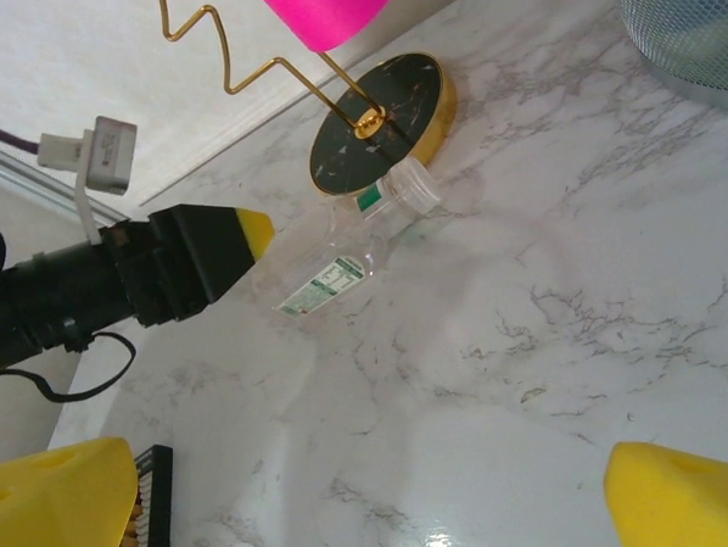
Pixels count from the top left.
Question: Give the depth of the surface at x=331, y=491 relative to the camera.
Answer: 31.5 cm

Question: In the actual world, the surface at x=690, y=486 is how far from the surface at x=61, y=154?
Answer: 34.8 cm

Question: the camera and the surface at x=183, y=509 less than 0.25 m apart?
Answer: No

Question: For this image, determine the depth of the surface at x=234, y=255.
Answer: 28.6 cm

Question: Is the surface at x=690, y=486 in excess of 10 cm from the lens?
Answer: No

